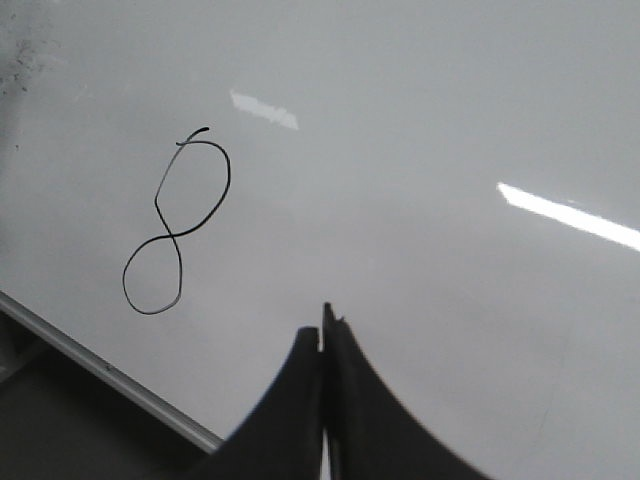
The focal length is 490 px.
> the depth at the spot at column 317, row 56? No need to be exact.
402 mm
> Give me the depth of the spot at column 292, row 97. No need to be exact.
412 mm
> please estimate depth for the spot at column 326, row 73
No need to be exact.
399 mm
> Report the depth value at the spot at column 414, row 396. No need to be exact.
365 mm
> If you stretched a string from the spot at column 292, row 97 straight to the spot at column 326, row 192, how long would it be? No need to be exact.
86 mm
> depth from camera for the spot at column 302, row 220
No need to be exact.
407 mm
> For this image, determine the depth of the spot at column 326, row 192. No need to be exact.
399 mm
